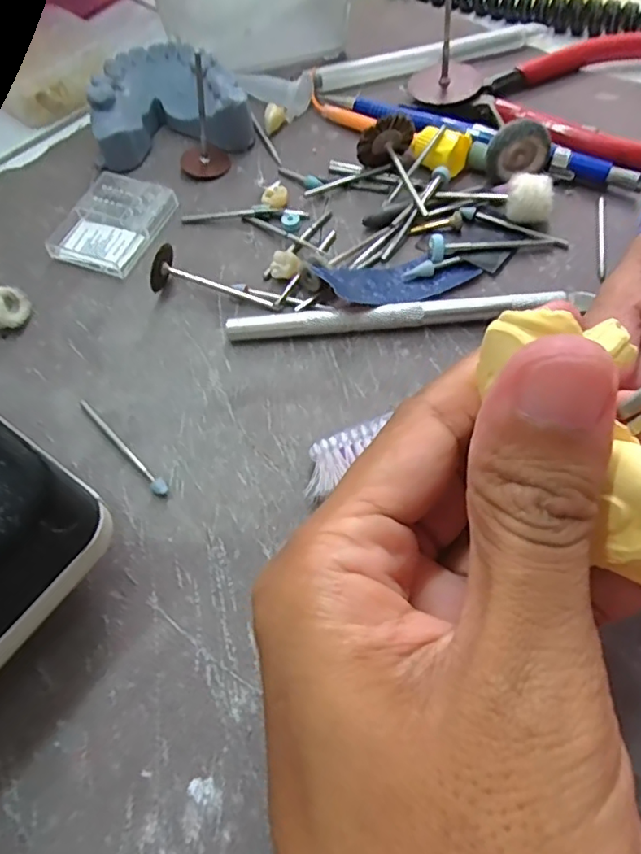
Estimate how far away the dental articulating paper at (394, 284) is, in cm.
19.7
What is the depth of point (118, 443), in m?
0.17
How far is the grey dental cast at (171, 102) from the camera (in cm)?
24.3
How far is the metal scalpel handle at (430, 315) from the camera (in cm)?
19.0
